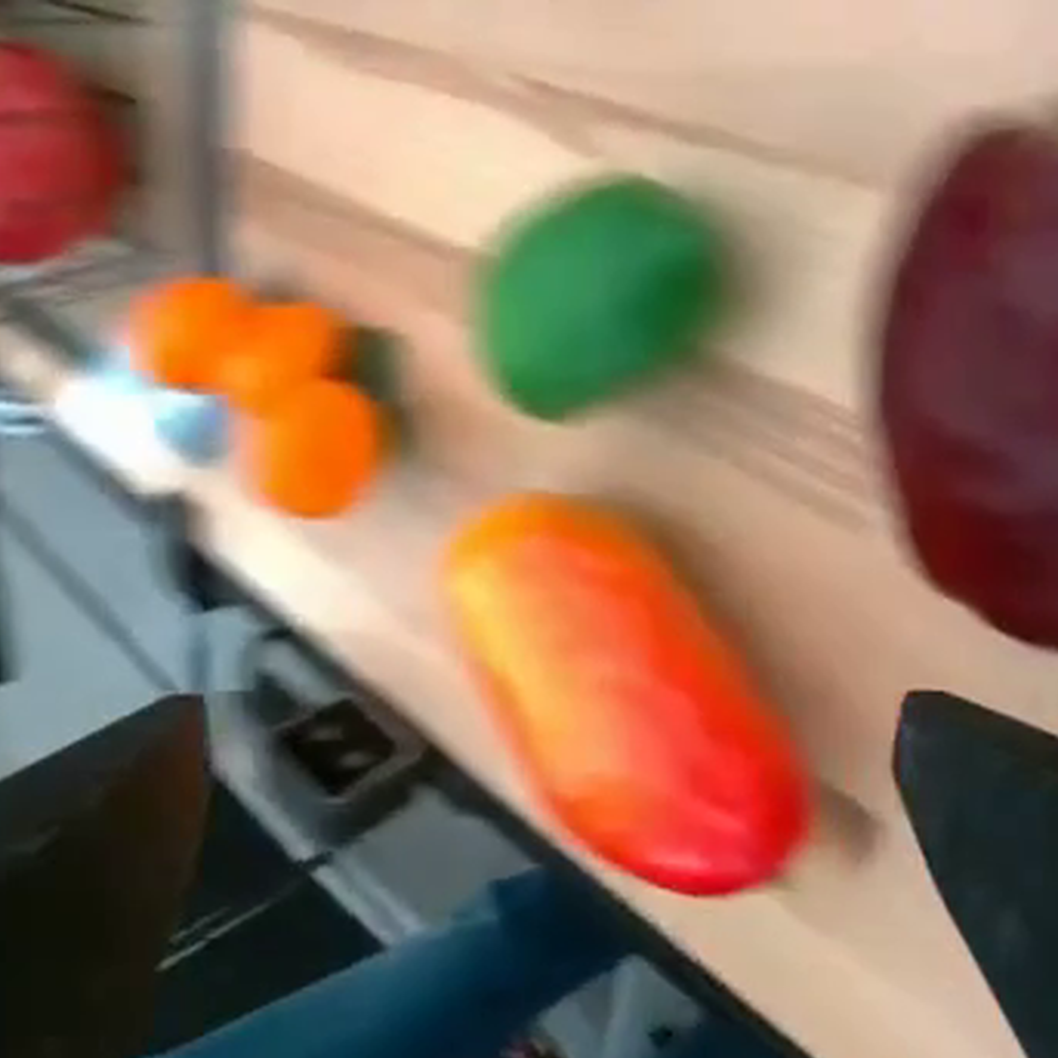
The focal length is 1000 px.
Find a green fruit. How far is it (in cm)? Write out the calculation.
Position in the image: (606, 276)
Endpoints: (485, 347), (716, 231)
Size in pixels = √((716 − 485)² + (347 − 231)²) = 258 px
Actual size ≈ 5.6 cm
Distance from the camera = focal length × actual size ÷ size in pixels = 1000 × 5.6 ÷ 258 = 21.7 cm
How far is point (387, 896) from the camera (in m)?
2.126
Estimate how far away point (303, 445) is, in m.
0.301
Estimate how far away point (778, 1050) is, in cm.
29.7
